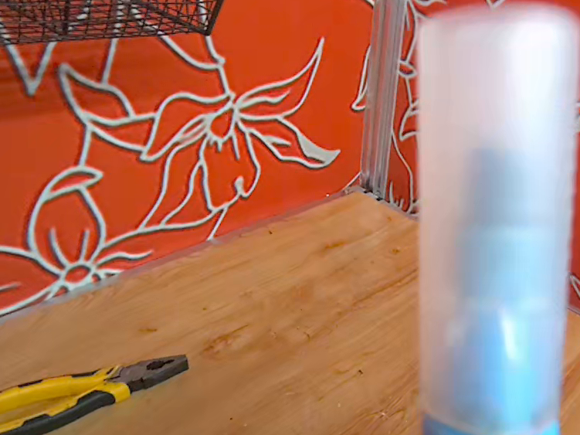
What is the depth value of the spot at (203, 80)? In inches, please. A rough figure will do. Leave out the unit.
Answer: 27
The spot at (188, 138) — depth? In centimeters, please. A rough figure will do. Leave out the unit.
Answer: 71
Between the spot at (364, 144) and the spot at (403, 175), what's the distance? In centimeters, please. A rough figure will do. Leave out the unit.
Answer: 8
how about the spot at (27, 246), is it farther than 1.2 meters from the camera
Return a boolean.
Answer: false
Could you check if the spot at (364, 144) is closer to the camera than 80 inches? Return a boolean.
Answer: true
